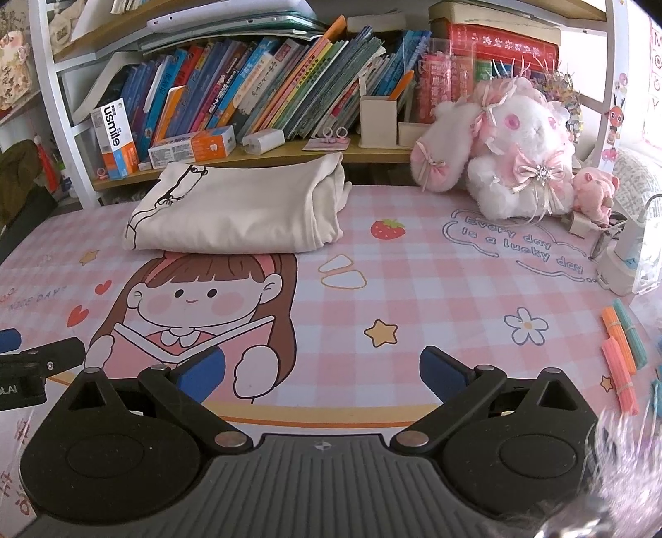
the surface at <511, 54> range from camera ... 12.2 inches
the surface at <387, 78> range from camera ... 15.1 inches
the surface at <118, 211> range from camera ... 17.5 inches
